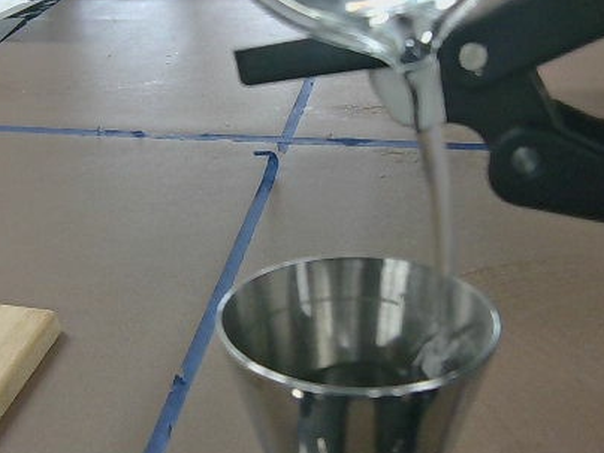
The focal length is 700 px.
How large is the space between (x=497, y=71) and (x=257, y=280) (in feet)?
0.310

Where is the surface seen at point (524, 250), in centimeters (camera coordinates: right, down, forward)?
(14.6, 1.5, 45.9)

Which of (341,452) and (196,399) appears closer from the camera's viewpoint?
(341,452)

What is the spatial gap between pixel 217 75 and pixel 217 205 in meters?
0.239

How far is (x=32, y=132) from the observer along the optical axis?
2.104 feet

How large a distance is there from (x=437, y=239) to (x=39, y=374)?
0.256 m

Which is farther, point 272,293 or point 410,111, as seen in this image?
point 272,293

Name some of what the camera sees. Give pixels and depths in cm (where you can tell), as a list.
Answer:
- shiny conical steel jigger [358,370]: 19.5 cm
- thin stream [435,190]

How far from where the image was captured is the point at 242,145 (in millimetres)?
595

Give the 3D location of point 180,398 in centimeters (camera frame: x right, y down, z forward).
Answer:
(-6.5, 9.2, 38.0)

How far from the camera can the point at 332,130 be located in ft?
1.980

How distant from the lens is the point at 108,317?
17.05 inches

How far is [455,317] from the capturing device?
0.182 m

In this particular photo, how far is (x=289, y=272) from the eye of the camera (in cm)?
19.4

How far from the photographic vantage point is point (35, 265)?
480 mm

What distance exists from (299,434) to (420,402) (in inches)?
1.06

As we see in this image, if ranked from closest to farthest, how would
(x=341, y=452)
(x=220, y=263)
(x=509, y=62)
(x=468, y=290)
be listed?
(x=509, y=62) → (x=341, y=452) → (x=468, y=290) → (x=220, y=263)

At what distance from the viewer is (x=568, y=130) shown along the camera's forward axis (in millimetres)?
124
